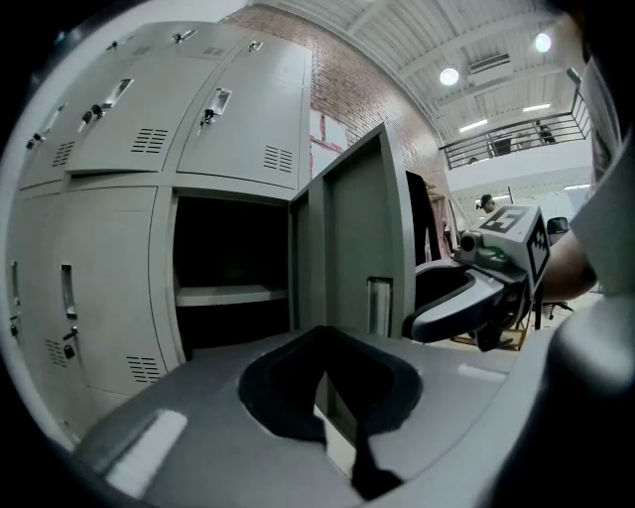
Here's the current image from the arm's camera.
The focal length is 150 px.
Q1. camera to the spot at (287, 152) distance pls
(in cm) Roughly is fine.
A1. 32

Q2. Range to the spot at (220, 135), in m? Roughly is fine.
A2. 0.24

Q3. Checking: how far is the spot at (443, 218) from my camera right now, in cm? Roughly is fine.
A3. 105

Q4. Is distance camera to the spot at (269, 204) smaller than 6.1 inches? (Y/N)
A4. N

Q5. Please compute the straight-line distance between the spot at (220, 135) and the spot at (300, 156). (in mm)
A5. 194

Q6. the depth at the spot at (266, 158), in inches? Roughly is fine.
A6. 12

